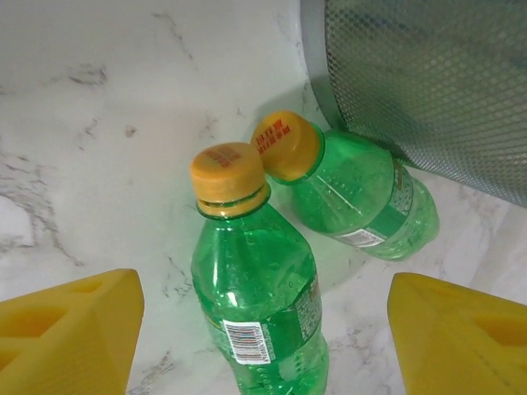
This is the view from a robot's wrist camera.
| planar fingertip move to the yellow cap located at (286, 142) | 8 millimetres right / 8 millimetres up |
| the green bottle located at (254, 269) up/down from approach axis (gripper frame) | 38 millimetres down |
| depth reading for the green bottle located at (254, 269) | 154 millimetres |
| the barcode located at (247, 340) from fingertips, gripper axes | 8 millimetres left / 70 millimetres down / 36 millimetres forward |
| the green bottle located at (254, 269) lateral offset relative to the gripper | 5 millimetres left |
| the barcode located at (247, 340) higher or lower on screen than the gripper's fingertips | lower |
